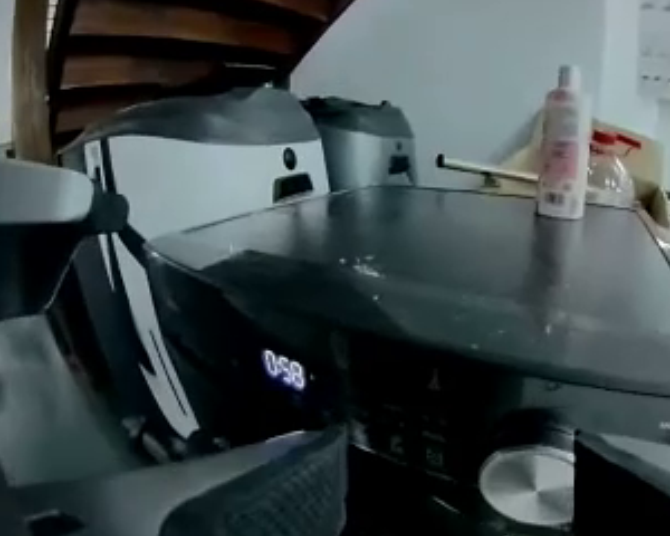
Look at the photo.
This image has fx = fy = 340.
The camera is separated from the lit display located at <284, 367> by 25.5 cm.
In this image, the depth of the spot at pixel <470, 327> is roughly 18.0 cm.
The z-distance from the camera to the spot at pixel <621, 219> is 37.5 cm.
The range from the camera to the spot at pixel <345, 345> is 20.7 cm.
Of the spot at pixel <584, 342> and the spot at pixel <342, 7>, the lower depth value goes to the spot at pixel <584, 342>.
